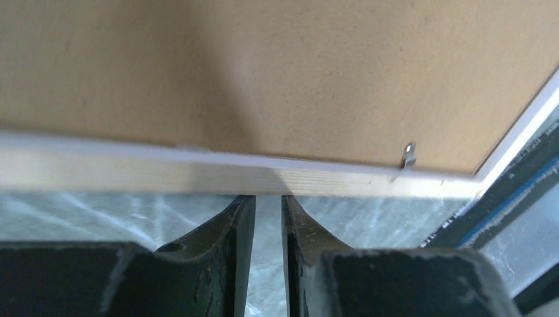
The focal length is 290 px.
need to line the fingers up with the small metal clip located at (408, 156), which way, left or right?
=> right
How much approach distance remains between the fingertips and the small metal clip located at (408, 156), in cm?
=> 3.5
